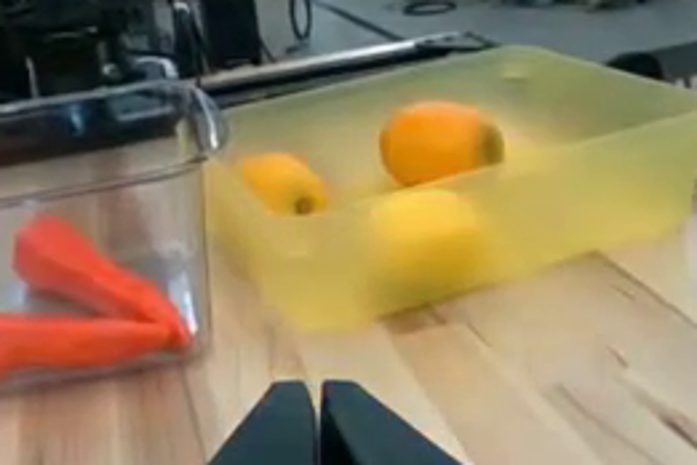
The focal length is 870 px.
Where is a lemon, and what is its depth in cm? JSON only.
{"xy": [425, 231], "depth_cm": 41.5}
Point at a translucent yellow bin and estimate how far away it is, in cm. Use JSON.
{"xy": [575, 172], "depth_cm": 43.3}
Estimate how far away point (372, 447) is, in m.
0.085
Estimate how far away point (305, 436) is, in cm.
8.7
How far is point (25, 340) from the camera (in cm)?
39.3
